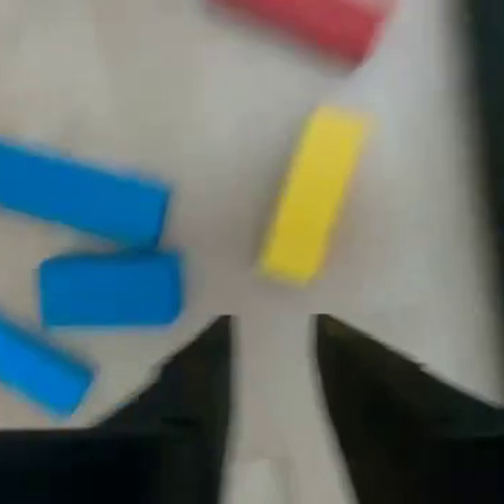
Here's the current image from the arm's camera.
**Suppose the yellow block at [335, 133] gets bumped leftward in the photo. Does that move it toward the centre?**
yes

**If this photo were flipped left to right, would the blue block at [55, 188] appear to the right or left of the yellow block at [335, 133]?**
right

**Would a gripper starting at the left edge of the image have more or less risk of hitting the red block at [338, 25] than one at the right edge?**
less

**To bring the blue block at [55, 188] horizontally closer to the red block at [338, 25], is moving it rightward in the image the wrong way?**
no

